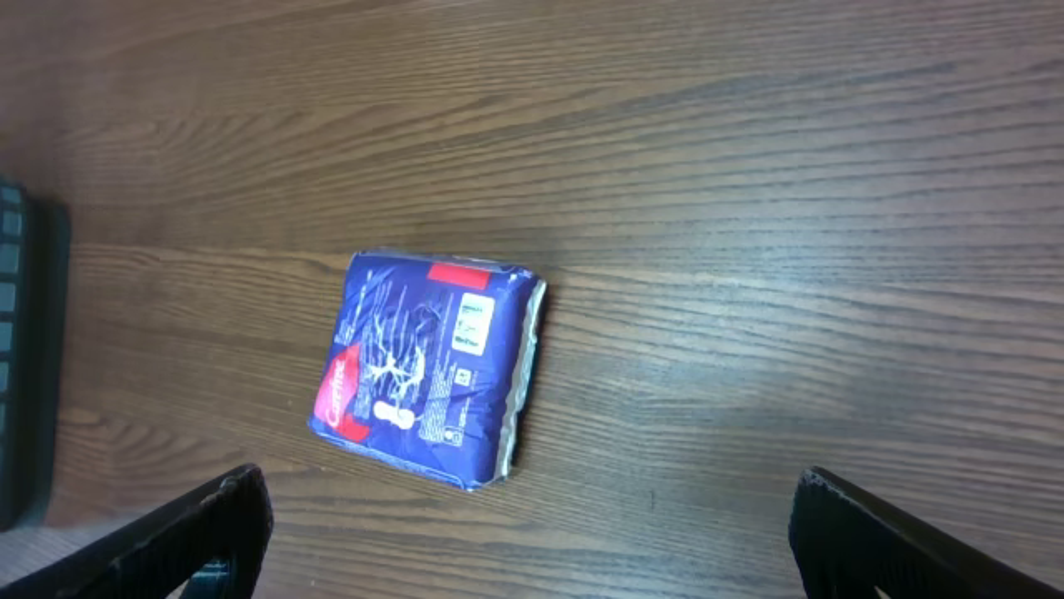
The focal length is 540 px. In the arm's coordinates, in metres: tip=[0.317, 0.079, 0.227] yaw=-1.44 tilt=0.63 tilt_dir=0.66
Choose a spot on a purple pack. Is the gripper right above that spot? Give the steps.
Purple pack: pixel (419, 405)
Where the gripper would land: (670, 398)
Gap right in the picture ≈ -0.132 m
Gap up in the picture ≈ -0.004 m
Picture right, in the arm's axes = (cos(yaw), sin(yaw)) = (cos(-1.44), sin(-1.44)) = (0.130, -0.991)
Picture up, in the arm's axes = (-sin(yaw), cos(yaw)) = (0.991, 0.130)
Move = gap right × picture right + gap up × picture up = -0.132 × (0.130, -0.991) + (-0.004) × (0.991, 0.130) = (-0.021, 0.130) m
Target = tip + move = (0.317, 0.079) + (-0.021, 0.130) = (0.296, 0.209) m
Length of the move = √((-0.021)² + 0.130²) = 0.132 m
Lined up (within 0.02 m)? 0.132 ≥ 0.02, so no
